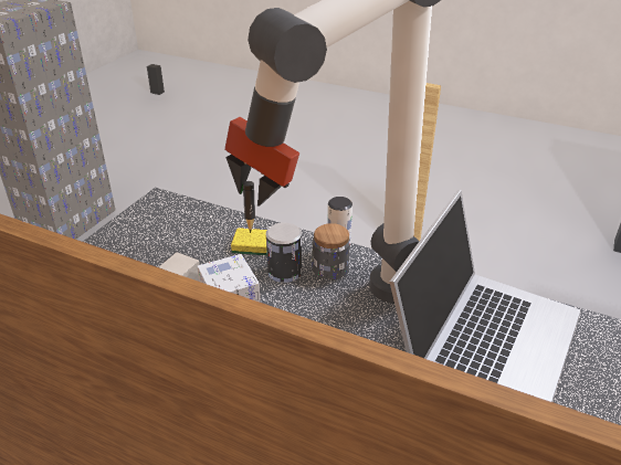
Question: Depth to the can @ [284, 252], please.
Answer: 122 centimeters.

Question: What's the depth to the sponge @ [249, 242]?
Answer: 135 centimeters.

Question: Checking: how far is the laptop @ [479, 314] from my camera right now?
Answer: 118 centimeters.

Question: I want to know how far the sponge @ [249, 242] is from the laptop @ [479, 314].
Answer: 52 centimeters.

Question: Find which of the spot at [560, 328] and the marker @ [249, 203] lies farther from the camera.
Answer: The spot at [560, 328].

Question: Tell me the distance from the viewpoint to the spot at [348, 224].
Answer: 130 centimeters.

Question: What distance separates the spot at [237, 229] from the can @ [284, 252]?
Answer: 21 centimeters.

